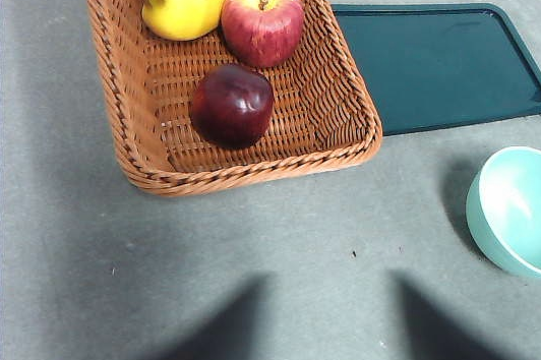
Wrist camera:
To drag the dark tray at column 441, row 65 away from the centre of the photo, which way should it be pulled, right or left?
right
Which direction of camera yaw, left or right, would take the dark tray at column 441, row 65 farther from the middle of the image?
left
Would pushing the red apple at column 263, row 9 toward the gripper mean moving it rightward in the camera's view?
yes
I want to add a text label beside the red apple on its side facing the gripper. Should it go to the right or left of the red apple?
right
